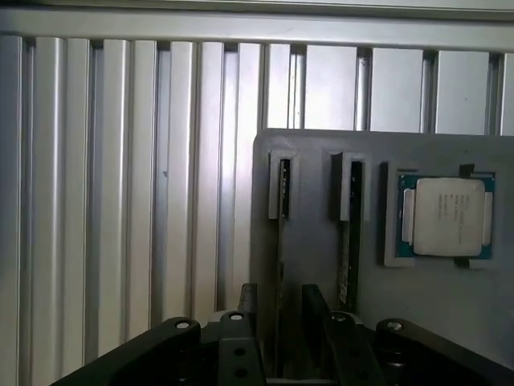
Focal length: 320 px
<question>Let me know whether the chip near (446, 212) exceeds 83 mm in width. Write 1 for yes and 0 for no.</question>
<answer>0</answer>
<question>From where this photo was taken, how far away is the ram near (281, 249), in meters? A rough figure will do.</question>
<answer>~0.18 m.</answer>
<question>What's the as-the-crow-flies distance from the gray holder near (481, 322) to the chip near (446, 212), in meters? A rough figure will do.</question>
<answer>~0.07 m.</answer>
